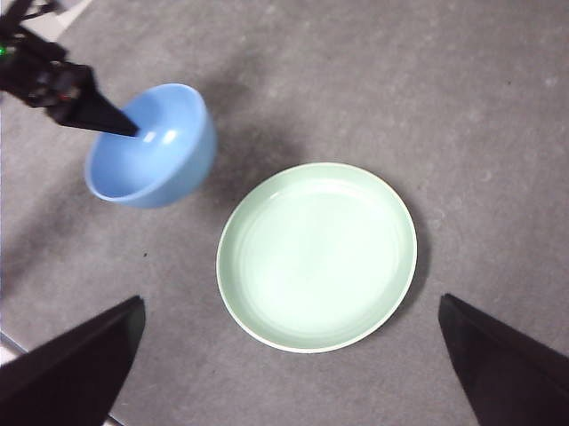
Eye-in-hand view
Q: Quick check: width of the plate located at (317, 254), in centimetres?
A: 19.9 centimetres wide.
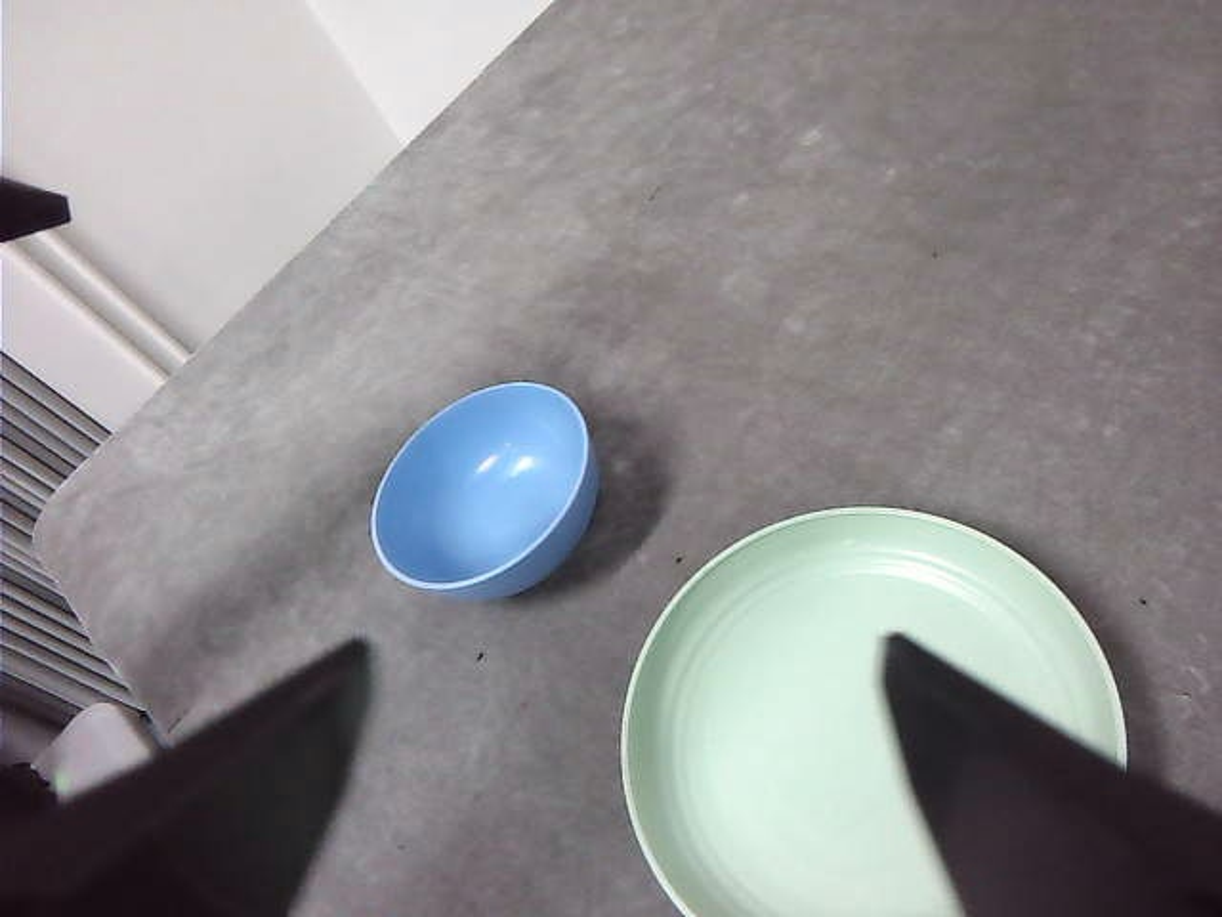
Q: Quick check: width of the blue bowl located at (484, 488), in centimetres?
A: 13.1 centimetres wide.
